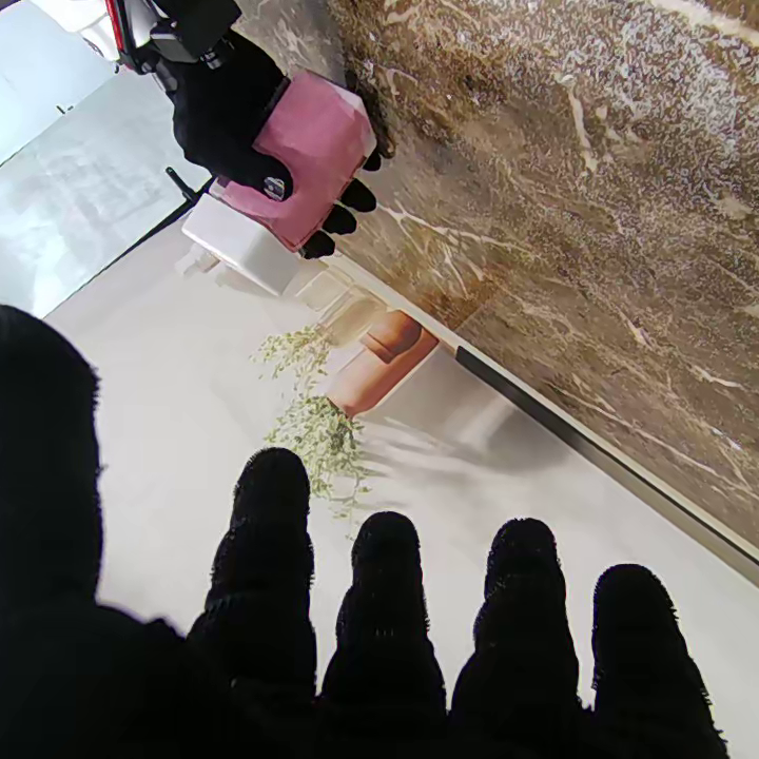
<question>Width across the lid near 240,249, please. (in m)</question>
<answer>0.034 m</answer>
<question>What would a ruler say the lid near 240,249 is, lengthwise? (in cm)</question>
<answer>7.9 cm</answer>
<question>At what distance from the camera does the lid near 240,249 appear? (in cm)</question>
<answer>37.6 cm</answer>
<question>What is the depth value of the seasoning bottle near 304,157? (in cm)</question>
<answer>37.3 cm</answer>
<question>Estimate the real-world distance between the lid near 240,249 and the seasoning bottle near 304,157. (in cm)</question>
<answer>7.2 cm</answer>
